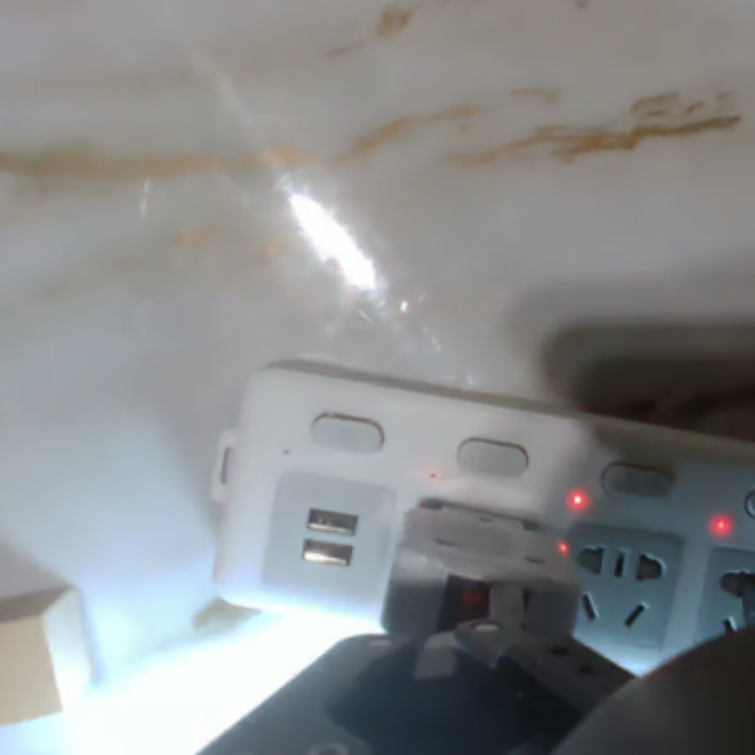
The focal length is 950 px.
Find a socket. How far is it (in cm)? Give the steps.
Pixel: (628, 558)
Endpoints: (612, 641), (626, 529)
Size in the image = sqrt((626 - 612)^2 + (641 - 529)^2) = 113 px
True size: about 3.3 cm
Distance from the camera = focal length * true size / size in the image = 950 * 3.3 / 113 = 27.7 cm
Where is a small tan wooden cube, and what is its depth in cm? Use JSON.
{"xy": [17, 646], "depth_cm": 26.9}
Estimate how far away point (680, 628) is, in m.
0.275
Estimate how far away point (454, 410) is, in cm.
26.6
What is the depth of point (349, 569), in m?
0.270
